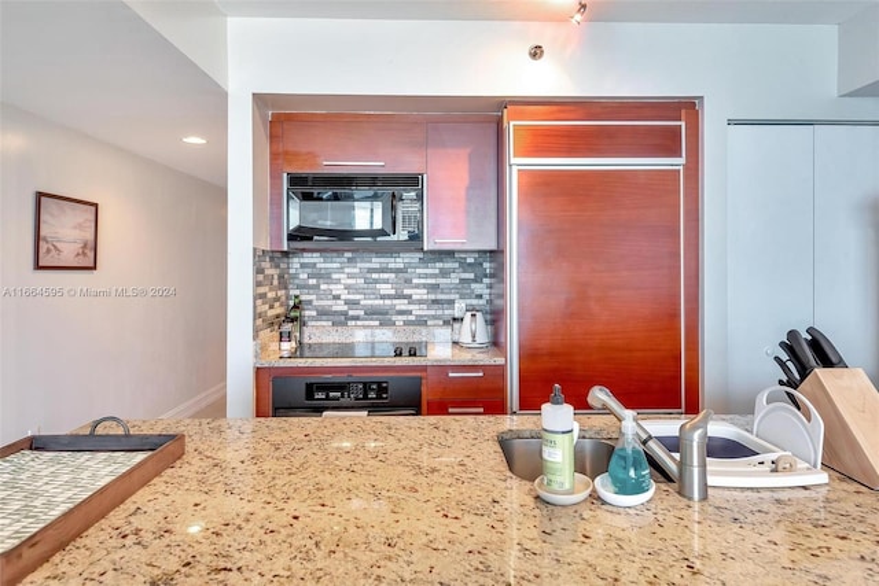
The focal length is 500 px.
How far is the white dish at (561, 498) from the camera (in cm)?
93.6
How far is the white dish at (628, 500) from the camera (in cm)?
93.4
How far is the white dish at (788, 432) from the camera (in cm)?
115.7
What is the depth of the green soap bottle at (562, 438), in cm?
94.0
